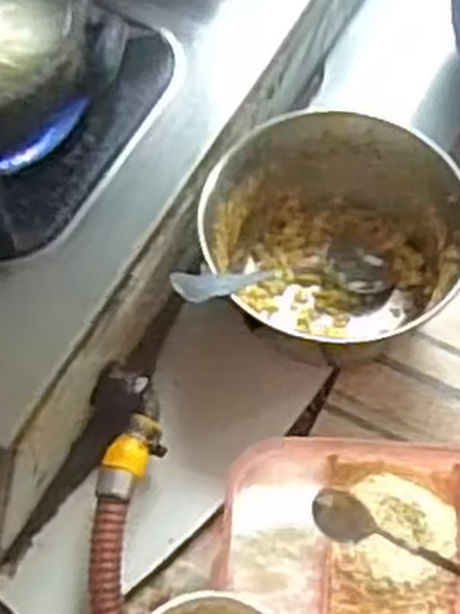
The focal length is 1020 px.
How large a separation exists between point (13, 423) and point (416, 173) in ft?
0.944

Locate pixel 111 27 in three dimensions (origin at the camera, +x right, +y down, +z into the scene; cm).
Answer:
(-6.1, -14.4, 53.0)

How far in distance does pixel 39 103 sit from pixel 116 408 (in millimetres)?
182

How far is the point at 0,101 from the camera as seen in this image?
0.492 m

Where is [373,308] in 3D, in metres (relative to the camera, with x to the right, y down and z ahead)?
(0.092, 0.001, 0.647)

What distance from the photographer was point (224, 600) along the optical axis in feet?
1.557

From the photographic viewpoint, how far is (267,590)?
1.702ft

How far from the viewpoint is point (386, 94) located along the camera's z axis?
2.731ft

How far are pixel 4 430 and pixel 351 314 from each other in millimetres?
240

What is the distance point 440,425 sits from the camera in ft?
1.982

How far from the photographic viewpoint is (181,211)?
22.78 inches

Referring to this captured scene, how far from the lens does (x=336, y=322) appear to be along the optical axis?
0.642m

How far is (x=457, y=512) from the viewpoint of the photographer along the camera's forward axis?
1.714 feet

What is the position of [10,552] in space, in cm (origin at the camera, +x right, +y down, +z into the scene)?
(-12.0, 13.5, 56.8)

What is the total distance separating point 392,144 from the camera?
0.619 meters
